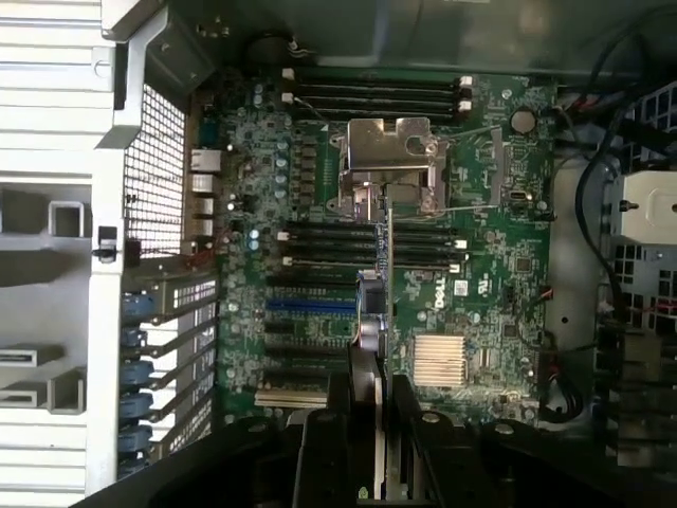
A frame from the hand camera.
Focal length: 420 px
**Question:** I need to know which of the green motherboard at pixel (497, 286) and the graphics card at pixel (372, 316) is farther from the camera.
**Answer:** The green motherboard, it's more distant.

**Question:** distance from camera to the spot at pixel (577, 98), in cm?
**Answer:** Its depth is about 33.9 centimetres.

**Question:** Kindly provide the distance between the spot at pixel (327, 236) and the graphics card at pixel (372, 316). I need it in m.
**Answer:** Around 0.212 metres, point to point.

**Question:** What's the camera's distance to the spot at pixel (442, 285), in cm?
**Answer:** Roughly 35.9 centimetres.

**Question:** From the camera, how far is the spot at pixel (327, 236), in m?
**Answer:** It's roughly 0.357 metres from the lens.

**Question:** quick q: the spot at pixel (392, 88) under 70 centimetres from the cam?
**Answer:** Yes.

